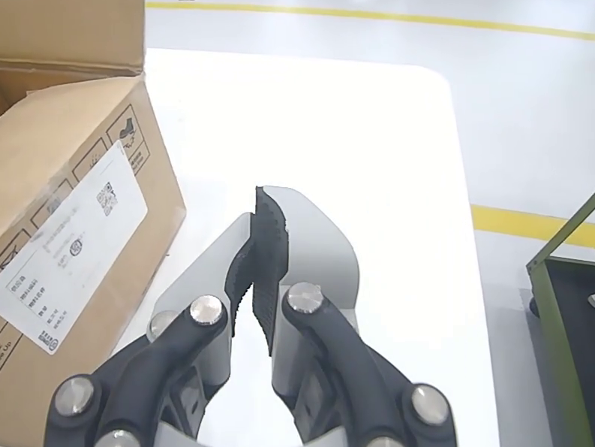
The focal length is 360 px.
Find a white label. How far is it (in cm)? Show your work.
Pixel: (51, 279)
Opposite edges: (15, 327), (136, 180)
Span in the image = √((136 − 15)² + (327 − 180)²) = 190 px
Physical span ≈ 12.7 cm
Depth = focal length × physical span / span in the image = 360 × 12.7 / 190 = 24.1 cm
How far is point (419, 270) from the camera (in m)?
0.328
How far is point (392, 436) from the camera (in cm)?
5.9
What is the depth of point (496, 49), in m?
1.688
